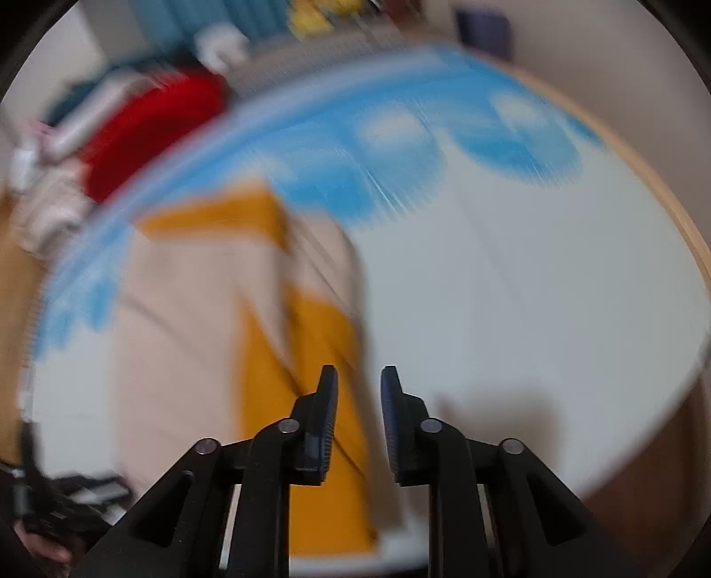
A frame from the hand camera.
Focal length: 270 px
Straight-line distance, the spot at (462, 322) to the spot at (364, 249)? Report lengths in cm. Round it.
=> 14 cm
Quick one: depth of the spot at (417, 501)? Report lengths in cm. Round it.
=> 18 cm
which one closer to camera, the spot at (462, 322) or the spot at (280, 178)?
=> The spot at (462, 322)
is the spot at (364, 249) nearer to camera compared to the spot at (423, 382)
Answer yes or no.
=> No
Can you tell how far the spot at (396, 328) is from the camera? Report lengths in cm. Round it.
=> 26 cm
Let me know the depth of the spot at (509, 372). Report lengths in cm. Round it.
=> 22 cm
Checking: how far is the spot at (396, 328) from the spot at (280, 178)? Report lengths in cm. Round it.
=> 33 cm
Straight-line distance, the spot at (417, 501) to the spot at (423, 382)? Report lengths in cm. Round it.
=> 11 cm
